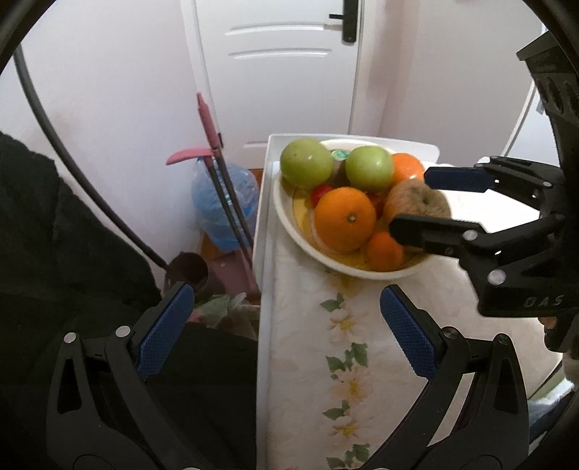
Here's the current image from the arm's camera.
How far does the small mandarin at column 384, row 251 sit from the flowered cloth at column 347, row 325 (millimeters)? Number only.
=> 70
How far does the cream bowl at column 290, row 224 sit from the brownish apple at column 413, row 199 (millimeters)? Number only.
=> 110
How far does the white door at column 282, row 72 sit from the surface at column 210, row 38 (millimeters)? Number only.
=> 396
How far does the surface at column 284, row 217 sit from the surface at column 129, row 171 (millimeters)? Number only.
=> 593
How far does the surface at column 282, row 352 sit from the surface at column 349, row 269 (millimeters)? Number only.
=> 85
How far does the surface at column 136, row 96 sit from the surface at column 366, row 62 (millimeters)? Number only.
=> 981
